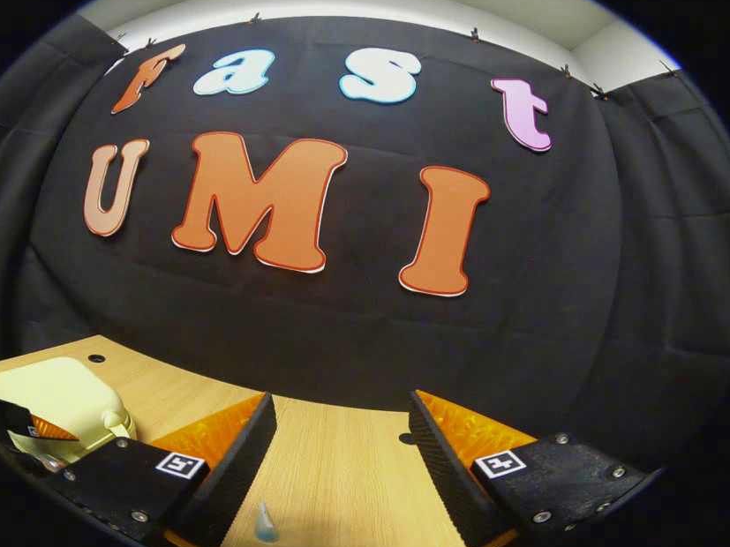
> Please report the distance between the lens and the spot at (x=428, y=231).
Looks like 54.9 centimeters.
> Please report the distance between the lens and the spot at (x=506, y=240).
Looks like 56.5 centimeters.
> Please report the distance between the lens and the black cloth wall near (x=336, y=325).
Looks like 56.6 centimeters.
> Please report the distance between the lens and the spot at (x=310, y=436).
Looks like 48.1 centimeters.
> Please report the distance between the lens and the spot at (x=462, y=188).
Looks like 54.6 centimeters.
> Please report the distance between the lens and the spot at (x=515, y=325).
Looks like 59.0 centimeters.
